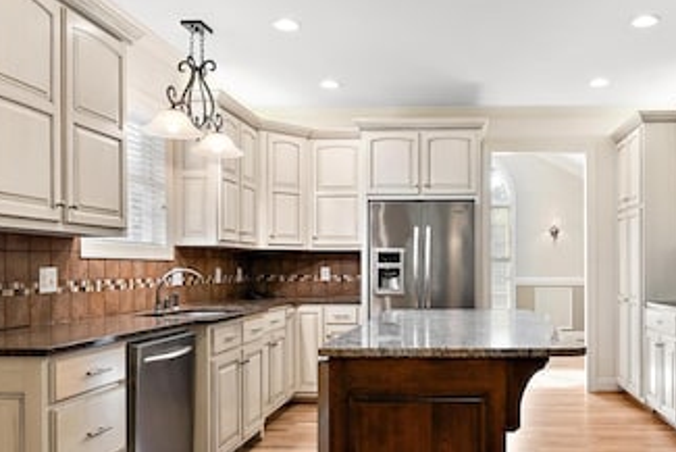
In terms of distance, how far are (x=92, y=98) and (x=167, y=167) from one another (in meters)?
1.57

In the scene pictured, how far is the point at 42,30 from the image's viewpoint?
2969mm

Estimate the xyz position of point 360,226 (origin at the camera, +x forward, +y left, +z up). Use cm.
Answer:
(569, -22, -1)

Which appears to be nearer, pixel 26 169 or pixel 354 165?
pixel 26 169

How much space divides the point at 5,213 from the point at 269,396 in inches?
101

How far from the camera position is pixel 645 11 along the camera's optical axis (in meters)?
3.76

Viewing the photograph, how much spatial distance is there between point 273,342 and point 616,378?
10.4 ft

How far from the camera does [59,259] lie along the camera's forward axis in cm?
361

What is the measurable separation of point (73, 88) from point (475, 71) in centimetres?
297

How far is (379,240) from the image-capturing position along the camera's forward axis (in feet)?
18.1

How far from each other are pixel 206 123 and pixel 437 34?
161 cm

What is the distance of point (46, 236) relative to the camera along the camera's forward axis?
3.53 meters

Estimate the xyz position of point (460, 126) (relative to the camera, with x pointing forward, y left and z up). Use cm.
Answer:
(547, -105, 83)

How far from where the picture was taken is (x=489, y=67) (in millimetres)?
4948

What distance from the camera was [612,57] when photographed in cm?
458

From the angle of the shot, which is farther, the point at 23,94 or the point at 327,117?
the point at 327,117

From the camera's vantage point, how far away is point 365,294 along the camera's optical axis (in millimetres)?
5511

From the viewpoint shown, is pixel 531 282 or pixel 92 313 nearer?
pixel 92 313

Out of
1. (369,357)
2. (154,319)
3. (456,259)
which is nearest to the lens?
(369,357)

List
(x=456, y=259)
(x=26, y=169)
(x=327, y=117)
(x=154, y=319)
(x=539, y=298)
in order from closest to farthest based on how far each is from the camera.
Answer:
(x=26, y=169), (x=154, y=319), (x=456, y=259), (x=327, y=117), (x=539, y=298)

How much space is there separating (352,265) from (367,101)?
5.02 ft

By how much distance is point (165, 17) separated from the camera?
14.3 ft

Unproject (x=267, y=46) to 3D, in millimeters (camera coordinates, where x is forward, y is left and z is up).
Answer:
(4759, 448, 1217)
